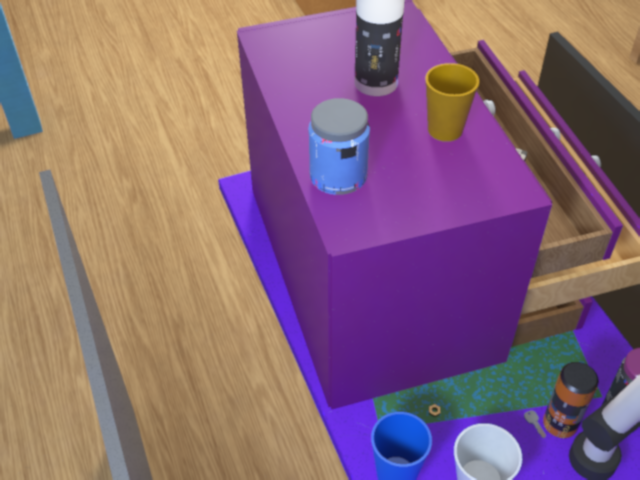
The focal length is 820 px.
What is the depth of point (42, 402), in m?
2.089
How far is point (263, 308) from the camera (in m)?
2.282
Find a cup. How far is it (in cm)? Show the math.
Location: (448, 107)
Opposite edges: (433, 137), (457, 64)
Size in the image = √((457 − 433)² + (137 − 64)²) = 77 px
Physical size ≈ 10.3 cm
Depth = focal length × physical size / size in the image = 820 × 10.3 / 77 = 109.7 cm
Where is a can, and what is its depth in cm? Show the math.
Location: (570, 399)
Opposite edges: (552, 392), (587, 407)
Size in the image = √((587 − 552)² + (407 − 392)²) = 38 px
Physical size ≈ 5.1 cm
Depth = focal length × physical size / size in the image = 820 × 5.1 / 38 = 110.1 cm
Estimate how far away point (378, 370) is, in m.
1.224
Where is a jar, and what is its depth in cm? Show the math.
Location: (339, 146)
Opposite edges: (339, 98), (339, 194)
Size in the image = 194 − 98 = 96 px
Physical size ≈ 12.1 cm
Depth = focal length × physical size / size in the image = 820 × 12.1 / 96 = 103.4 cm
